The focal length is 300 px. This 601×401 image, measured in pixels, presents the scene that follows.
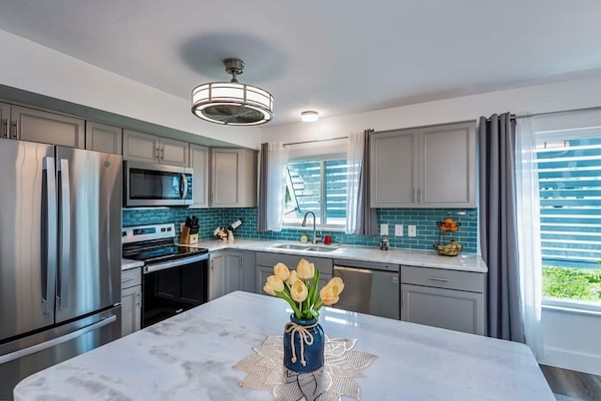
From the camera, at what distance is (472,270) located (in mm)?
2382

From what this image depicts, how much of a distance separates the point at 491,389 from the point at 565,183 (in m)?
2.71

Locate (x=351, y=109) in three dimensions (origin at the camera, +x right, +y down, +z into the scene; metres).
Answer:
(0.55, -0.98, 3.31)

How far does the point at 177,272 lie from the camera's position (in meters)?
2.83

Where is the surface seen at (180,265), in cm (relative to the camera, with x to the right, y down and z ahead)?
(-114, 62, 285)

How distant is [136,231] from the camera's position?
309 centimetres

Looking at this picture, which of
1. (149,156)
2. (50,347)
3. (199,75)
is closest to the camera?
(50,347)

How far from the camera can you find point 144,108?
2572mm

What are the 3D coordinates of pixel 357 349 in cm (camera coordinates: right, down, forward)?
(21, 55, 111)

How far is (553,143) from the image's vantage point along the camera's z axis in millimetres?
2763

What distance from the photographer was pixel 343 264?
2.91 metres

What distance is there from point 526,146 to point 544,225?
2.58 feet

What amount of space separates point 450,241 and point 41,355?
3.28 meters

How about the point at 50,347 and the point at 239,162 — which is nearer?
the point at 50,347

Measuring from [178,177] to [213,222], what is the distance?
3.88 ft

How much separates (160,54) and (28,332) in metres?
1.88

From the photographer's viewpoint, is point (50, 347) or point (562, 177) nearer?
point (50, 347)

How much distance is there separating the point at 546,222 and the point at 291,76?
265cm

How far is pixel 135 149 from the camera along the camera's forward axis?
111 inches

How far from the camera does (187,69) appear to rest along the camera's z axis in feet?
7.45

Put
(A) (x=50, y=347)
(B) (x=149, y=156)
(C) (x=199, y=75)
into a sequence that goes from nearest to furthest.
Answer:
(A) (x=50, y=347) < (C) (x=199, y=75) < (B) (x=149, y=156)

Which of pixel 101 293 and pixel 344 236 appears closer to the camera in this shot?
pixel 101 293

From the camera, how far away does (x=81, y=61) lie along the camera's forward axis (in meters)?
2.13
